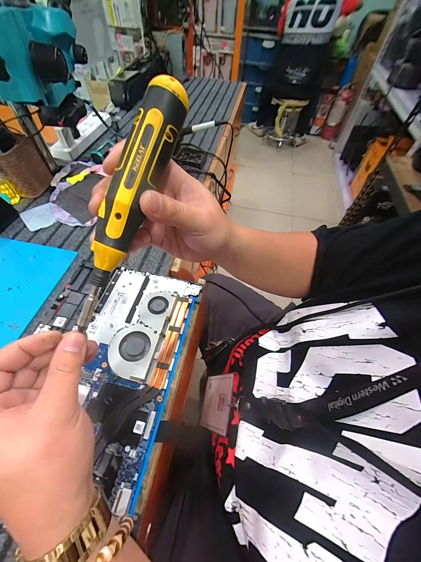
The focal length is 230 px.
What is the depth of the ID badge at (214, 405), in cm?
42.6
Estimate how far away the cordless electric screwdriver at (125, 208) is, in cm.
19.2
